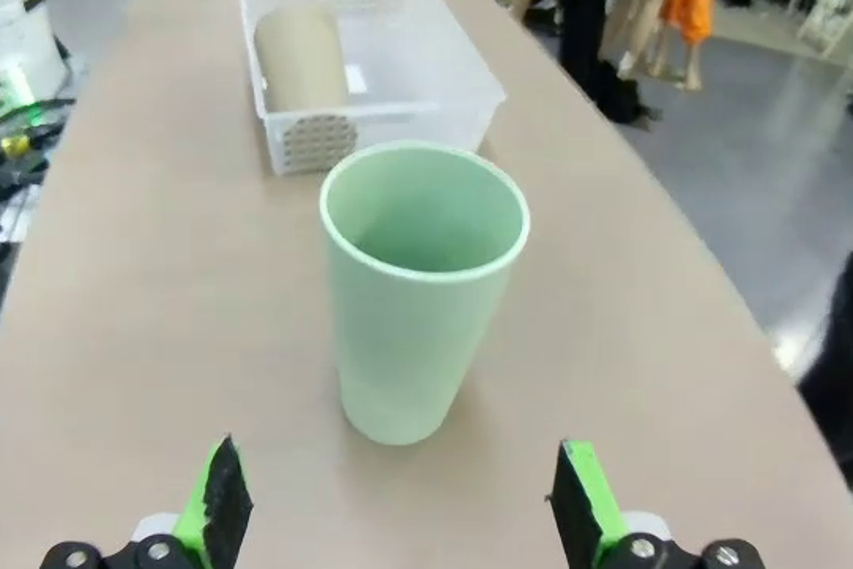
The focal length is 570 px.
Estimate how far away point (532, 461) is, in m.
0.32
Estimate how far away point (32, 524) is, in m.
0.26
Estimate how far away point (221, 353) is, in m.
0.36
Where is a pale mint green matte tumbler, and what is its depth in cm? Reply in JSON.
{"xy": [426, 223], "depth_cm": 28.5}
